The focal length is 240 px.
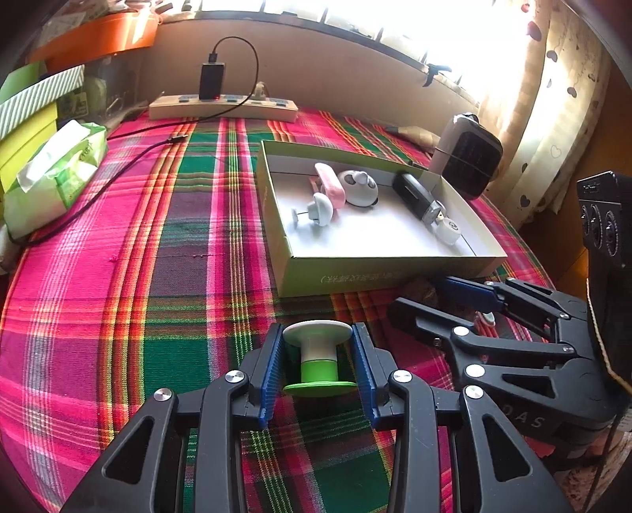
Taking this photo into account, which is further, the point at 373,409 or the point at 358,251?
the point at 358,251

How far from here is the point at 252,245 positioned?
164 millimetres

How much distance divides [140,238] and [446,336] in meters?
0.199

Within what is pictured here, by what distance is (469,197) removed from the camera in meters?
0.349

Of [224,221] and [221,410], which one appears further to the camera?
[224,221]

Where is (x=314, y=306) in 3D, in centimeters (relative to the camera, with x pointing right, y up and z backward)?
(-0.1, -2.3, -14.7)

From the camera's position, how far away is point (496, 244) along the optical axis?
0.710ft

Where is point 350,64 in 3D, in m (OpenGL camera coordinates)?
(0.080, 0.474, -0.412)

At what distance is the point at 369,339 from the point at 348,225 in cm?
12.4

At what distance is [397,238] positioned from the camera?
21.4 cm

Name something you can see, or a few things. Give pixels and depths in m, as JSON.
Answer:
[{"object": "plaid tablecloth", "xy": [158, 277], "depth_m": 0.128}, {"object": "spool", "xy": [316, 357], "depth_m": 0.103}]

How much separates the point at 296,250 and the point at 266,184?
51mm

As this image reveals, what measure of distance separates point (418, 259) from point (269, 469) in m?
0.148

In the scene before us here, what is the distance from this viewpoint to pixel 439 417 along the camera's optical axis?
0.205 ft

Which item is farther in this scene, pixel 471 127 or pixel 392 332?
pixel 471 127

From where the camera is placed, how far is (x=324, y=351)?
0.105 meters

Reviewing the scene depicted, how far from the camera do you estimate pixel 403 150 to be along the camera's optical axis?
438 millimetres

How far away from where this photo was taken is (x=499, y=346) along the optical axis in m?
0.079
